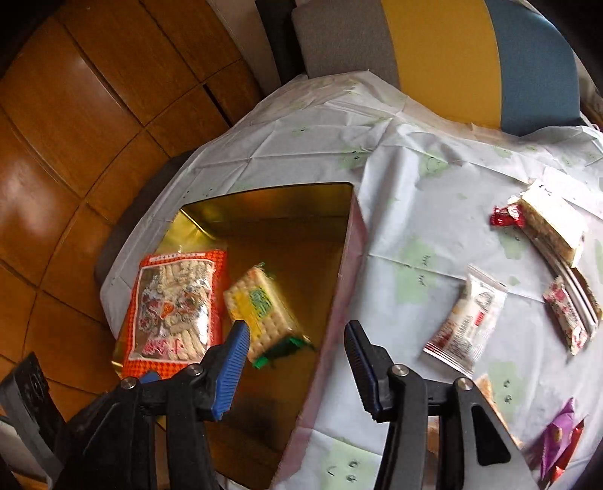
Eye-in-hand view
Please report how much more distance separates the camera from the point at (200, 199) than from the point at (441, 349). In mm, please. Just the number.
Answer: 271
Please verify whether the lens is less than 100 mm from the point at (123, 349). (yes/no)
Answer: no
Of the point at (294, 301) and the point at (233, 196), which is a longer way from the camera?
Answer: point at (233, 196)
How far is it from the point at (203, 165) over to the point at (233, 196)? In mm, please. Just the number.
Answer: 312
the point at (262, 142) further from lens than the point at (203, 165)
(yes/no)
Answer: no
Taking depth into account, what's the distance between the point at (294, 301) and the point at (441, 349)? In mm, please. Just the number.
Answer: 144
